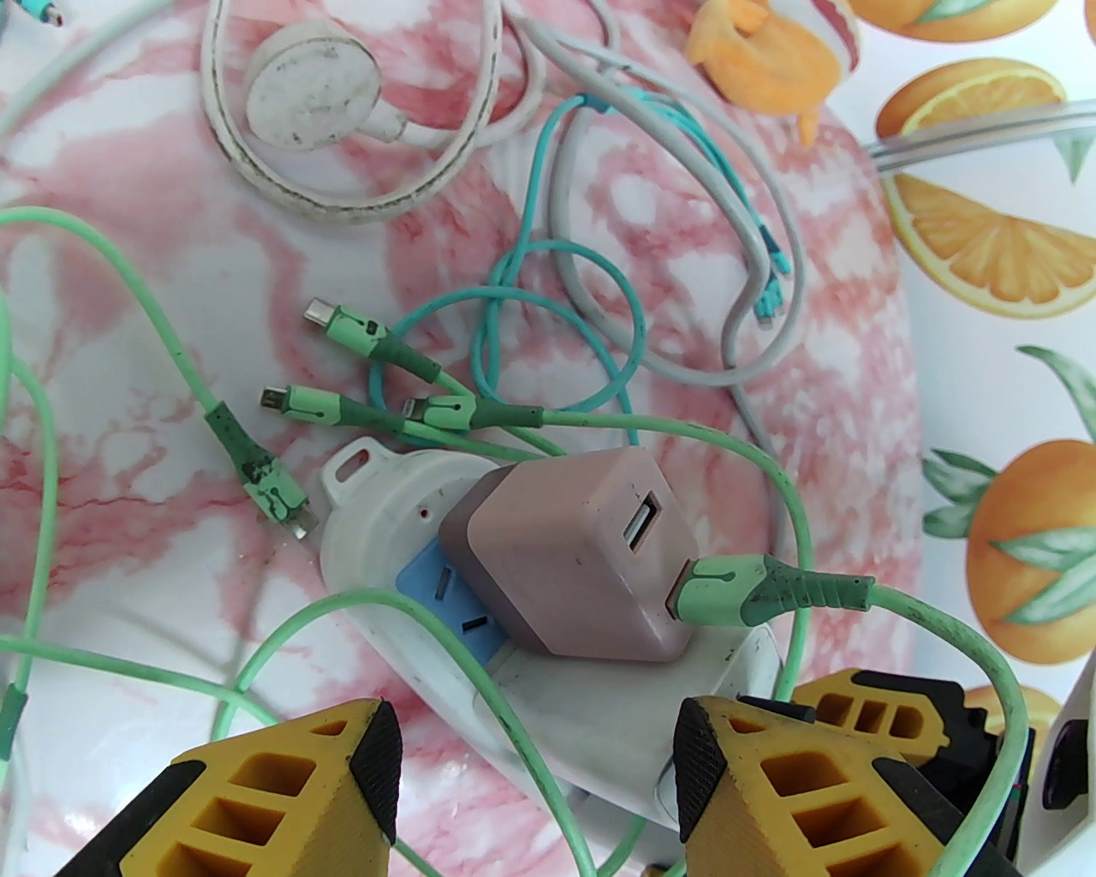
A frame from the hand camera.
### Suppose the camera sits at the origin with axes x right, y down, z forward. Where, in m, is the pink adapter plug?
(0.007, 0.019, 0.099)

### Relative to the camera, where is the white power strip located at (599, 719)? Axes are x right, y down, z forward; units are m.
(0.014, 0.057, 0.109)

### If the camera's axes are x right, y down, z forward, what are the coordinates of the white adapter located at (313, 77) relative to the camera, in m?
(-0.053, -0.088, 0.110)

